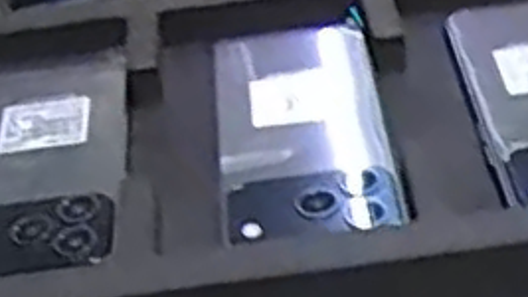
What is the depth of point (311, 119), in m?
0.530
